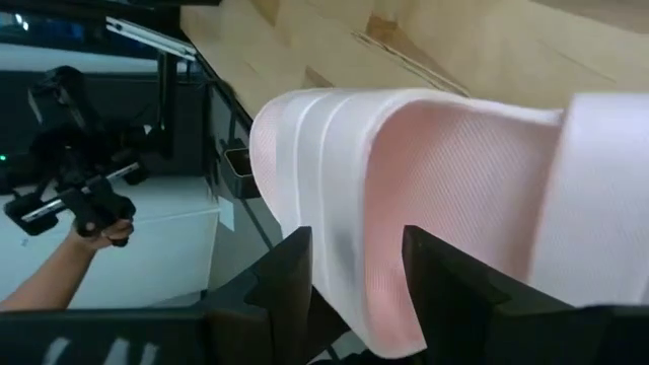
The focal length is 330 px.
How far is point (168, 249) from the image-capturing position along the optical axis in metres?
3.311

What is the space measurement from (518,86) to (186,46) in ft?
1.793

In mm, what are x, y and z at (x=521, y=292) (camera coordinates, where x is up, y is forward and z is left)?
(-21, 65, -38)

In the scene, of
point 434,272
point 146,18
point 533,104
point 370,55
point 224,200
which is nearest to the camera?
point 434,272

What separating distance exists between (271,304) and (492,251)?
3.73 inches

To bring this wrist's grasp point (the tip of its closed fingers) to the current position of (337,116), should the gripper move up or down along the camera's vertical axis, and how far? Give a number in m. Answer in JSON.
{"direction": "up", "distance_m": 0.042}

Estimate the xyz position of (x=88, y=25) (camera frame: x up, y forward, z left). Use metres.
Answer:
(0.258, 0.531, 0.395)

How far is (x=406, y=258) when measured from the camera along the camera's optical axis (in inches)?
4.05

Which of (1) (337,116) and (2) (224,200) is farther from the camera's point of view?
(2) (224,200)

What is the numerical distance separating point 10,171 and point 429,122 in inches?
27.03

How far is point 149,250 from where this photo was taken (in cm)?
319.5

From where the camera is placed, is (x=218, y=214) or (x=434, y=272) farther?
(x=218, y=214)

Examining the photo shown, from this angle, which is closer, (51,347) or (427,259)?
(51,347)

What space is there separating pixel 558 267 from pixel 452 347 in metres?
0.039

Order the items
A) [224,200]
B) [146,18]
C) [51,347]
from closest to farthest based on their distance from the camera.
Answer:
[51,347] < [146,18] < [224,200]

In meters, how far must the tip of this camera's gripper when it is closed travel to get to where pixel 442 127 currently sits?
0.048

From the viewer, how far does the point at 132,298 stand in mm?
3375

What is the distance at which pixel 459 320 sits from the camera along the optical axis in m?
0.070

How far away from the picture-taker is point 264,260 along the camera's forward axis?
78mm

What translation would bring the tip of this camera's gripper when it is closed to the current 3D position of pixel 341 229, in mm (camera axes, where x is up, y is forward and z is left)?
(3, 5, 7)

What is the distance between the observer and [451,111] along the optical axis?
0.111 meters

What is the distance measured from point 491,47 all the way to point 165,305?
13.833 ft

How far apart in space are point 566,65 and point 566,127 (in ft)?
0.219

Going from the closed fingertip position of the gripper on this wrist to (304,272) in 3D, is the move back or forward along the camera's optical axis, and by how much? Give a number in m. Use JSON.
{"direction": "back", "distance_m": 0.024}

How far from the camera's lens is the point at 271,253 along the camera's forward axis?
82 millimetres

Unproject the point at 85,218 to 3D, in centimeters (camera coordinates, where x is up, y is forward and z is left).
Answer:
(-5.7, 55.1, 41.5)

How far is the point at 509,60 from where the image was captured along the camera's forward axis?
0.496 feet
